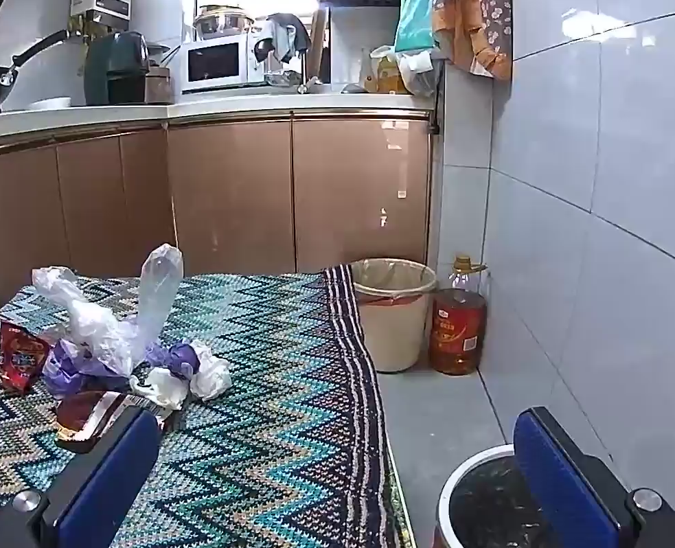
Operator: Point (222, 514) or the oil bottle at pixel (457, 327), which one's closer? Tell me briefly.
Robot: Going with point (222, 514).
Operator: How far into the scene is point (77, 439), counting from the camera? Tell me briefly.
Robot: 0.264 m or so.
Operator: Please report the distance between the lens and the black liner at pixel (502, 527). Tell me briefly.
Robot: Looks like 0.554 m.
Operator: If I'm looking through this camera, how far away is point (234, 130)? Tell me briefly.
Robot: About 1.325 m from the camera.
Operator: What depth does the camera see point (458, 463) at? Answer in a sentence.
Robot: It's about 0.880 m away.
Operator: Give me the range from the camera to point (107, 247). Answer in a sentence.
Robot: The camera is 1.023 m from point (107, 247).
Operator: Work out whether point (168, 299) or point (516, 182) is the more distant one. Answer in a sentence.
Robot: The farther one is point (516, 182).
